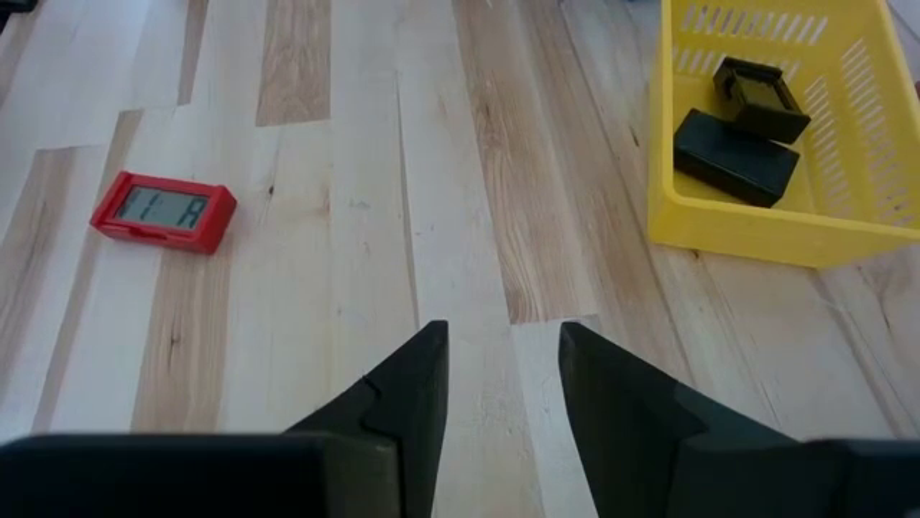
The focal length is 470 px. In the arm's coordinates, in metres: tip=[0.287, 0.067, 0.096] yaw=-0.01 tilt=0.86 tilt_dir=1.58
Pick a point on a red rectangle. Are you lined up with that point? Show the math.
Red rectangle: pixel (163, 210)
Going straight down, the gripper lands at: (489, 424)
Error right in the image ≈ -0.172 m
Error up in the image ≈ 0.106 m
Image right, in the arm's axes = (cos(yaw), sin(yaw)) = (cos(-0.01), sin(-0.01)) = (1.000, -0.010)
Image up, in the arm's axes = (-sin(yaw), cos(yaw)) = (0.010, 1.000)
Move = error right · image right + error up · image up = -0.172 · (1.000, -0.010) + 0.106 · (0.010, 1.000) = (-0.171, 0.108) m
New position = tip + move = (0.287, 0.067) + (-0.171, 0.108) = (0.116, 0.175) m
Distance to move = √((-0.171)² + 0.108²) = 0.202 m
Lined up (within 0.02 m)? 0.202 ≥ 0.02, so no
